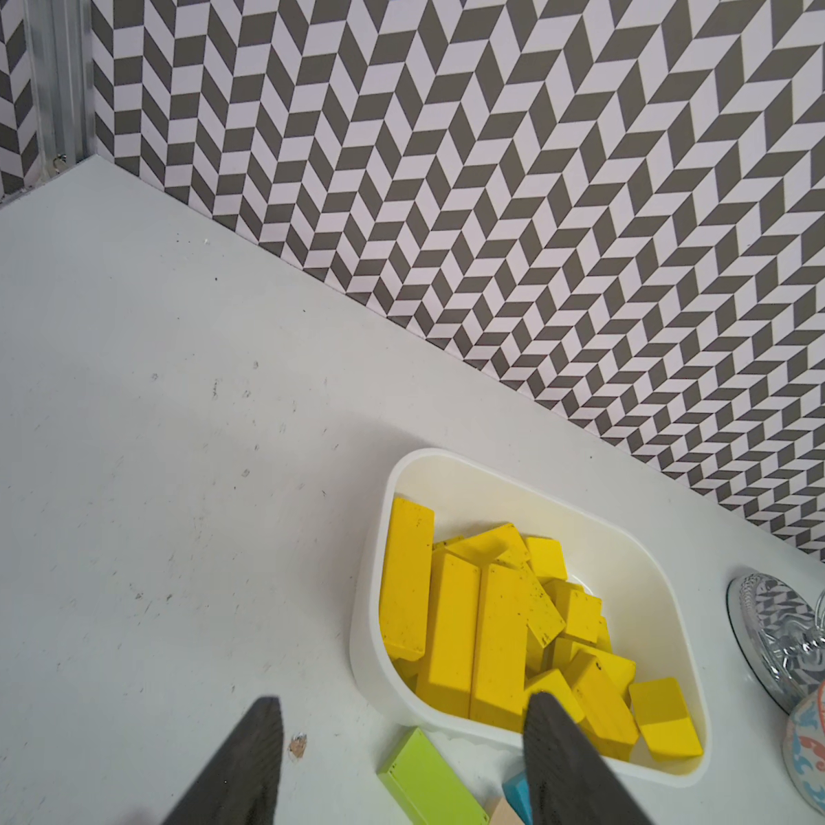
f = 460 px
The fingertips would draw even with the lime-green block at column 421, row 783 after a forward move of 0.087 metres.
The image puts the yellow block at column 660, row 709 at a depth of 0.300 metres.
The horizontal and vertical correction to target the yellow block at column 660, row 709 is 0.182 metres right and 0.193 metres down.
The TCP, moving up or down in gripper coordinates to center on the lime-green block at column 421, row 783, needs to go 0.188 metres down.
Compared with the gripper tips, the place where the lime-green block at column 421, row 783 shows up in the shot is lower.
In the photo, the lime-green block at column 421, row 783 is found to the right of the gripper.
